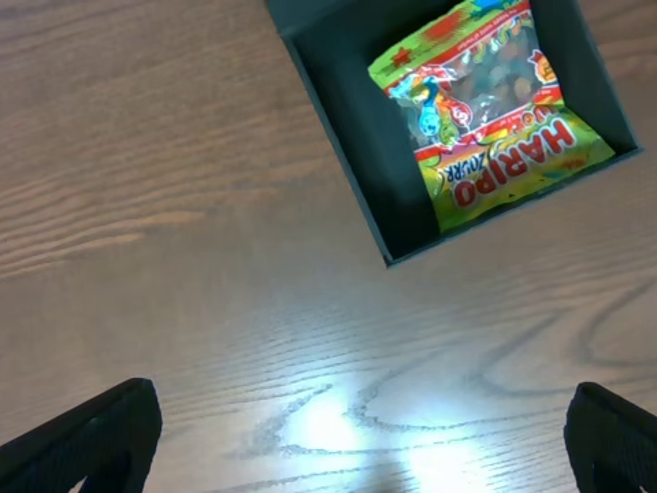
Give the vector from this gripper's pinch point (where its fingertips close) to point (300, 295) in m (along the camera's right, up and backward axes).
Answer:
(-0.030, -0.010, -0.310)

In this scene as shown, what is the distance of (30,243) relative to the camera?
42.7 cm

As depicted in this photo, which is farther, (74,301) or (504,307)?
(74,301)

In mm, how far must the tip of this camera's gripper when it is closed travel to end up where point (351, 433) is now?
342

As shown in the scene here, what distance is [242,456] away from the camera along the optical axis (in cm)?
41.9

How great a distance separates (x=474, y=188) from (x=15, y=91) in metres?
0.419

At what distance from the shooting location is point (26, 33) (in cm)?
41.6

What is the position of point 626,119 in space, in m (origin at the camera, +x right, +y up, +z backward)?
(0.198, 0.084, -0.281)

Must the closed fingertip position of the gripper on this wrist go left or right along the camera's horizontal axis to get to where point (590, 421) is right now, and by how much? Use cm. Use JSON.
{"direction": "right", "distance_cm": 4.5}

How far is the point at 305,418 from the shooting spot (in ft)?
1.349

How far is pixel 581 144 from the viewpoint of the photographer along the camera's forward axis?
33.7 cm

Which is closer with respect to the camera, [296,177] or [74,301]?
[296,177]

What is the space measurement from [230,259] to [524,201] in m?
0.254

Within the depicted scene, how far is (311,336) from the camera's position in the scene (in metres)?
0.406

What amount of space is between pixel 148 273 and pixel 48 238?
0.324 ft

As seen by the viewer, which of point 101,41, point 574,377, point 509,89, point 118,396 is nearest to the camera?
point 118,396

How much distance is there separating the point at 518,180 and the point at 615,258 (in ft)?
0.394

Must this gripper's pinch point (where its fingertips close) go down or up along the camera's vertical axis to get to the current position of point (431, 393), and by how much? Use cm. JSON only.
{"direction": "down", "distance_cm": 10.0}

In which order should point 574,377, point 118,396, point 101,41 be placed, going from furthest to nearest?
1. point 101,41
2. point 574,377
3. point 118,396

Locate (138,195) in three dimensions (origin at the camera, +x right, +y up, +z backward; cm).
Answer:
(-17.1, 4.7, -41.4)

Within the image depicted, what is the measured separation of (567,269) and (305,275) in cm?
23.3

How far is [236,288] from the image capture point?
410 mm

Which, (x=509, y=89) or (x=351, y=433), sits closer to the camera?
(x=509, y=89)

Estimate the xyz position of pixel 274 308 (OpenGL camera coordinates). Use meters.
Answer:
(-0.048, -0.056, -0.408)

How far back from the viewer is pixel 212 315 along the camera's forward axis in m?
0.414

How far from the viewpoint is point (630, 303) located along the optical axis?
1.235 ft

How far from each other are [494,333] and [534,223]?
104 millimetres
